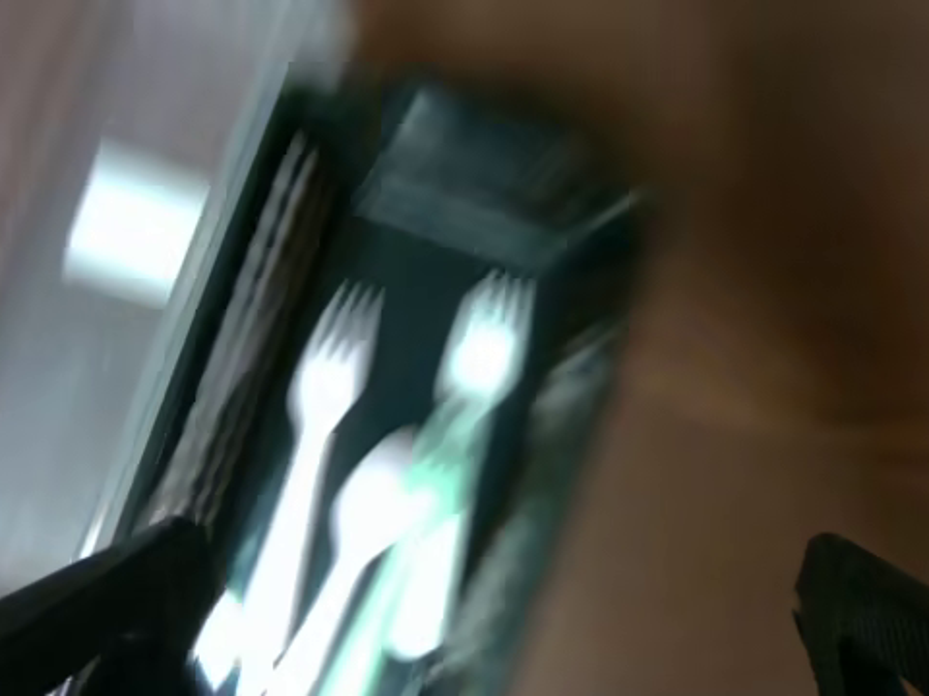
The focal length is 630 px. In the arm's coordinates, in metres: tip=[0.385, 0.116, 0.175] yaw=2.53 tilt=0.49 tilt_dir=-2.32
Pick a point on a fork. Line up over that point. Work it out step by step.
Fork: at (331, 376)
Going straight down, the gripper lands at: (471, 450)
Offset right in the picture ≈ -0.060 m
Offset up in the picture ≈ 0.031 m
Picture right, in the arm's axes = (cos(yaw), sin(yaw)) = (cos(2.53), sin(2.53)) = (-0.819, 0.574)
Picture up, in the arm's axes = (-sin(yaw), cos(yaw)) = (-0.574, -0.819)
Move = offset right × picture right + offset up × picture up = -0.060 × (-0.819, 0.574) + 0.031 × (-0.574, -0.819) = (0.031, -0.060) m
New position = tip + move = (0.385, 0.116) + (0.031, -0.060) = (0.416, 0.056) m
Distance to move = √(0.031² + (-0.060)²) = 0.068 m
Lined up to begin with (within 0.02 m)? 0.068 ≥ 0.02, so no
